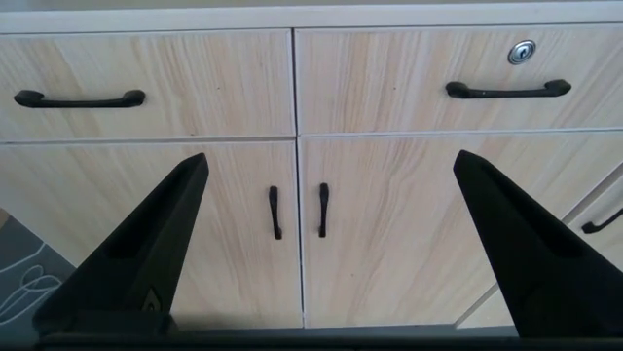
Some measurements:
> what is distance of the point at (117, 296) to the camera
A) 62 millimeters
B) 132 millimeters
A
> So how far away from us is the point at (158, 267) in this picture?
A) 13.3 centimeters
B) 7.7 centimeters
B
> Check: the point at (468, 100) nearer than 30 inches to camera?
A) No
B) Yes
B
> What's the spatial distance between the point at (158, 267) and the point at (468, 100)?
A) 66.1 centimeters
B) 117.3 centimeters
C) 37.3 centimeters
C
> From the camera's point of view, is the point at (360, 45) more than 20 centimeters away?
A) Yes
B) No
A
